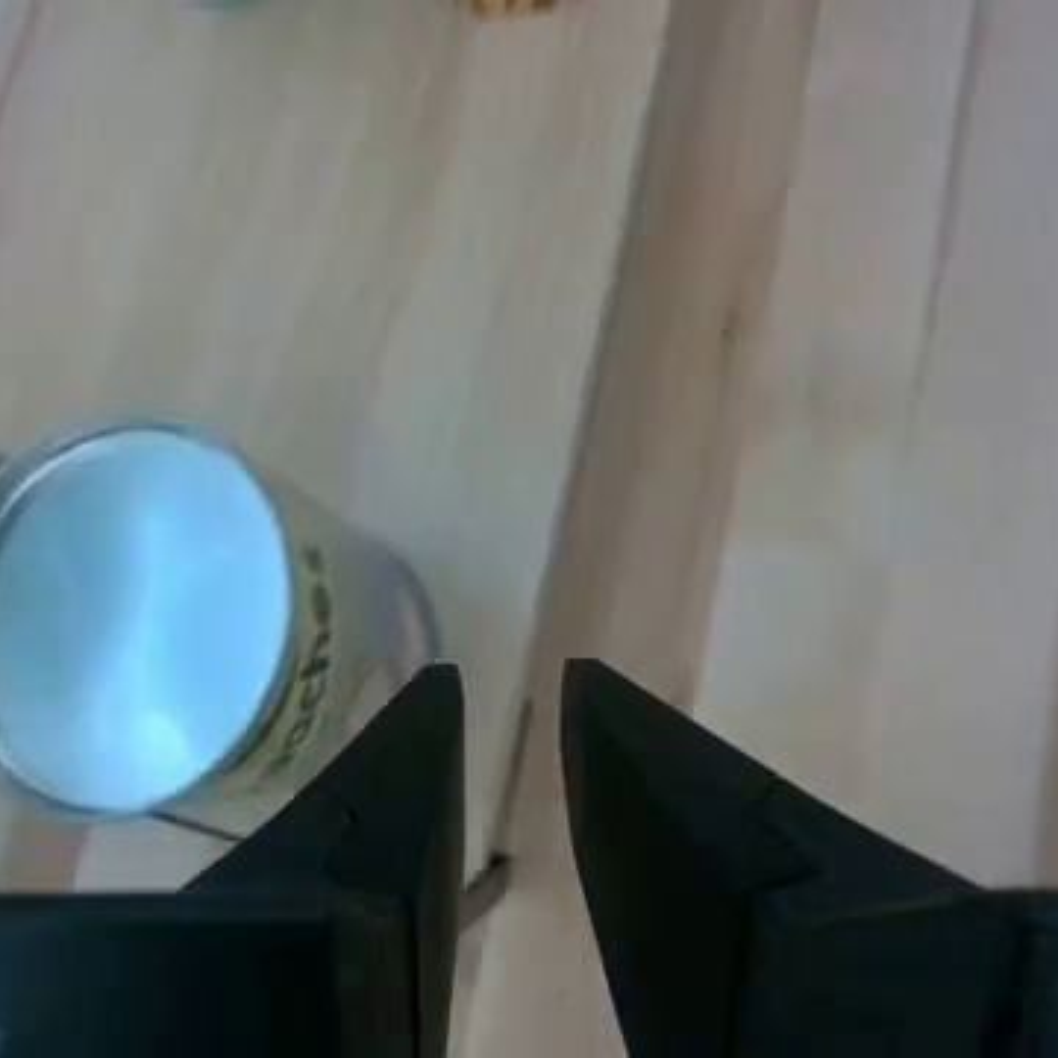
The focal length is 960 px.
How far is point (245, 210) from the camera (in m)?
0.28
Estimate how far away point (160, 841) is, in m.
0.30
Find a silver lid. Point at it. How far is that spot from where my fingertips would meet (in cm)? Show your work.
Where the fingertips would meet: pixel (509, 705), depth ~ 11.0 cm
Silver lid: pixel (113, 589), depth ~ 16.0 cm
Forward = object depth - fingertip depth = 16.0 - 11.0 = 5.0 cm
Right of the fingertips ~ -6.2 cm
Down from the fingertips ~ -1.1 cm
Distance = sqrt(forward**2 + right**2 + down**2) = sqrt(5.0**2 + (-6.2)**2 + (-1.1)**2) = 8.0 cm
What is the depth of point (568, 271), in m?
0.25
